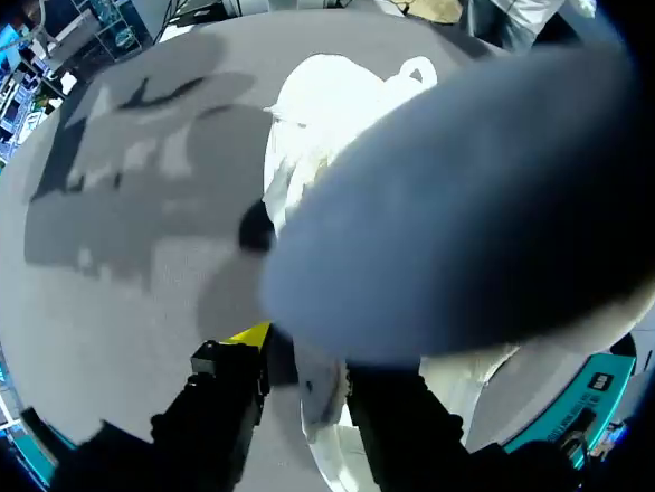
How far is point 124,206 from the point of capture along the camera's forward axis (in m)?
0.15

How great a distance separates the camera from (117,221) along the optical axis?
14.4 centimetres

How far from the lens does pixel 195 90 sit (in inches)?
6.39

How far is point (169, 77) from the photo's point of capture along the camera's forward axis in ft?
0.53

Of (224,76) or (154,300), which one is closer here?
(154,300)

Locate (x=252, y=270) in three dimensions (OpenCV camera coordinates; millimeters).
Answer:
(-51, 17, 155)

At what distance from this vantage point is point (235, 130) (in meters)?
0.16

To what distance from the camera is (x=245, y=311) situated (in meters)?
0.15

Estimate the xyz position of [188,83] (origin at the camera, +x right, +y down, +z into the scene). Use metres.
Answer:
(-0.136, -0.160, 0.162)

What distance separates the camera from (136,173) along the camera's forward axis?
0.492 ft

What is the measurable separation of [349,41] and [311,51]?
4.9 cm

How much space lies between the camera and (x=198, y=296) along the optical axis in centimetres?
14.9

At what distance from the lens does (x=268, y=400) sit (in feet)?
0.48

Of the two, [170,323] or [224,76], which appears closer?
[170,323]

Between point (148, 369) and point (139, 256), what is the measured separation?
3.82 inches

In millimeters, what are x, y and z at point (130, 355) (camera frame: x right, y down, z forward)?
(-169, 98, 135)

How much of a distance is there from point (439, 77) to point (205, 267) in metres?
0.30

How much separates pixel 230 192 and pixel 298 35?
0.645 feet

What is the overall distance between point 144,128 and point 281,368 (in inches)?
9.59

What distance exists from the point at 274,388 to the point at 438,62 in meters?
0.37
